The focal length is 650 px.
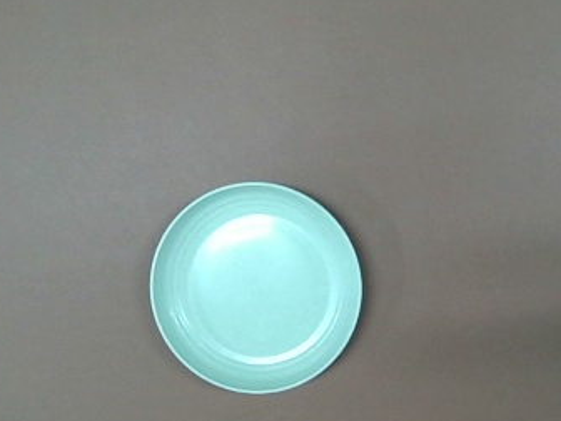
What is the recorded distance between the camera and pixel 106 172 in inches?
25.43

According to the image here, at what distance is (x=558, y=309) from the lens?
1.963 feet

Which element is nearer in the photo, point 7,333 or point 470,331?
point 470,331

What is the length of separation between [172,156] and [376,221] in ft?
0.674

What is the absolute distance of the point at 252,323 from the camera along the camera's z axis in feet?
2.057

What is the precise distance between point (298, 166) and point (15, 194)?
0.279 metres

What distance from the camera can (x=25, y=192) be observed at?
65.6 cm

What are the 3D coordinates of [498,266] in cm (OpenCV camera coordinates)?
(20.9, 5.4, 60.4)

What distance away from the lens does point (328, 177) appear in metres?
0.622

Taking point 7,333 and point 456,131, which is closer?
point 456,131

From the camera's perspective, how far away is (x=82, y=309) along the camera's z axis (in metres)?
0.651

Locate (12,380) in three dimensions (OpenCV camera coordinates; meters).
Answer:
(-0.271, 0.173, 0.661)

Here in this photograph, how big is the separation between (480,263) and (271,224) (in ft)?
0.666

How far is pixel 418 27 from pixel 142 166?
0.292 m

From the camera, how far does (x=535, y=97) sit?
598 millimetres

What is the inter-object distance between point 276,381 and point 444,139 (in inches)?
11.03

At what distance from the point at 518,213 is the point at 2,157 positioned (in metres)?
0.502

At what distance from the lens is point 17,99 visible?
2.149 ft

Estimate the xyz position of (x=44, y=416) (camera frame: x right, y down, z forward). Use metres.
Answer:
(-0.240, 0.210, 0.659)

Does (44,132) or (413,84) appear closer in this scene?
(413,84)

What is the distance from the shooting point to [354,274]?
23.43 inches
